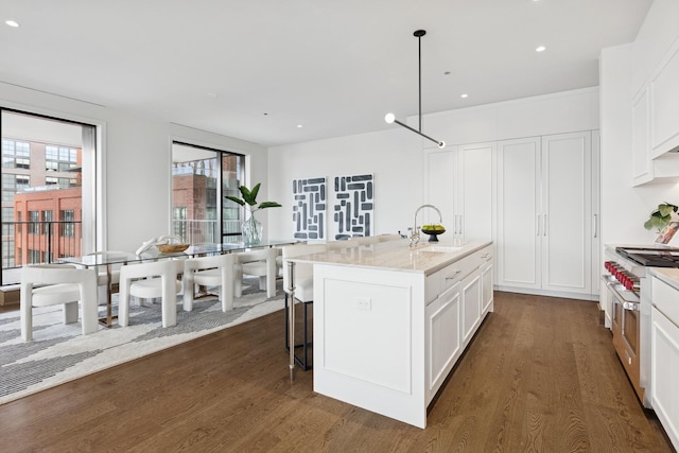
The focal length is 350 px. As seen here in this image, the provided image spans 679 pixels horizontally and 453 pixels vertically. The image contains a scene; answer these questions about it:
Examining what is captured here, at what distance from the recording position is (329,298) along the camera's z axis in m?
2.11

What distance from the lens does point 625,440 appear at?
1714 mm

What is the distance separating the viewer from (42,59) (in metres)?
3.54

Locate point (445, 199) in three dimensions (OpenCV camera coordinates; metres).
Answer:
(1.61, -0.41, 5.31)

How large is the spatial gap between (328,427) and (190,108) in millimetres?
4881

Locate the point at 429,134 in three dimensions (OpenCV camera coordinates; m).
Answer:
(1.41, -1.45, 5.48)

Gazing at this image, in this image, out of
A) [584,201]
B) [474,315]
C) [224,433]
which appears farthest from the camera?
[584,201]

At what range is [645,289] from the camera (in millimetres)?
1898

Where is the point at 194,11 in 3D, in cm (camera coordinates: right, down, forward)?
(-114, -169, 273)

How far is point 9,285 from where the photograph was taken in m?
4.40

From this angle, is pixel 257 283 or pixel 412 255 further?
pixel 257 283

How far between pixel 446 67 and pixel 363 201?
323 cm

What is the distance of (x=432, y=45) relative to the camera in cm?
329

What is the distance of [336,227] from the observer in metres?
7.03

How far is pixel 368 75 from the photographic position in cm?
402

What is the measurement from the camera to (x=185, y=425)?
1.86 m

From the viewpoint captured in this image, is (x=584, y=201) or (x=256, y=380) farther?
(x=584, y=201)

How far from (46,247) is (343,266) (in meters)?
5.26

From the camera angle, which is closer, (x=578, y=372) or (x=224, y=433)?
(x=224, y=433)

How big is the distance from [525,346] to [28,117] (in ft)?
21.0

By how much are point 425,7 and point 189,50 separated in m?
2.23

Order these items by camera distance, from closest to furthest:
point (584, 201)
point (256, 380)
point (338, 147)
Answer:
point (256, 380)
point (584, 201)
point (338, 147)

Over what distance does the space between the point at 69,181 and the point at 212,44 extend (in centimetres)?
353
